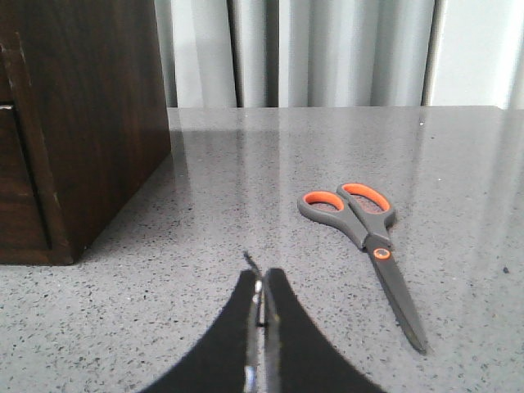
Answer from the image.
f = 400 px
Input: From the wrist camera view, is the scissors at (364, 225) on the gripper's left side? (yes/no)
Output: no
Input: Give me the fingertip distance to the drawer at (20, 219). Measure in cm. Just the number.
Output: 22.3
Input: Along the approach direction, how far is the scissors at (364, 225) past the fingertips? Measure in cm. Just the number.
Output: 18.6
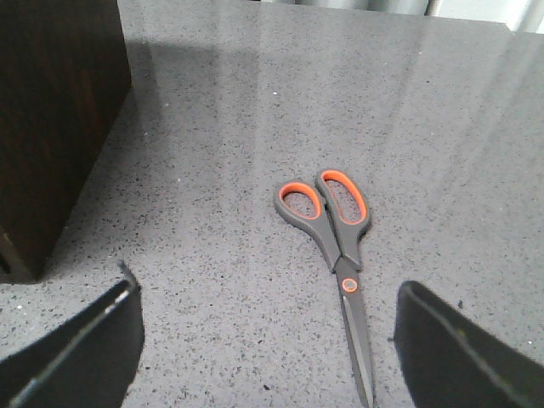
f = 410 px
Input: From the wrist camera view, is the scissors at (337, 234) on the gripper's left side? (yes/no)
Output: no
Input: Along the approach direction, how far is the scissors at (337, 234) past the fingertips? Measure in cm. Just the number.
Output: 19.8
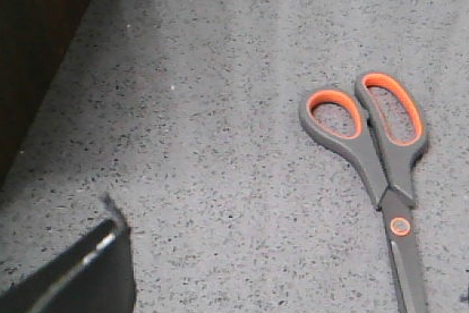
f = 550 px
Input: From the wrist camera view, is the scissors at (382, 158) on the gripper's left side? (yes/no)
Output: no
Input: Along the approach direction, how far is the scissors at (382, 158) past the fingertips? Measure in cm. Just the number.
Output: 20.1
